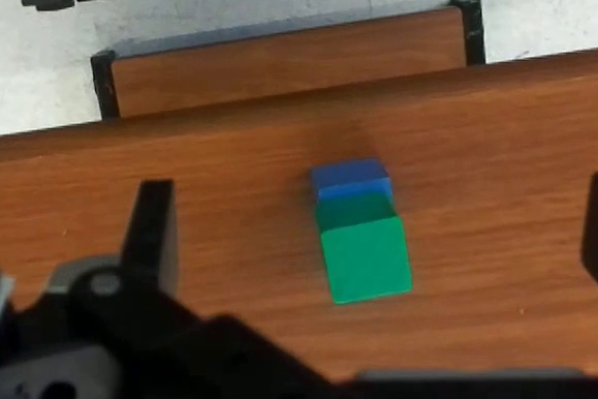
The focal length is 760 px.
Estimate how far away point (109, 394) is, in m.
0.106
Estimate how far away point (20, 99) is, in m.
1.134
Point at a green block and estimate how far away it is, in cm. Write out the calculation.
Position in the image: (369, 259)
Edges: (354, 195), (373, 298)
Apparent size = sqrt((373 - 354)^2 + (298 - 195)^2) = 105 px
True size: about 4.0 cm
Depth = focal length * true size / apparent size = 760 * 4.0 / 105 = 29.0 cm
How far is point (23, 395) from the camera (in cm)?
10.1
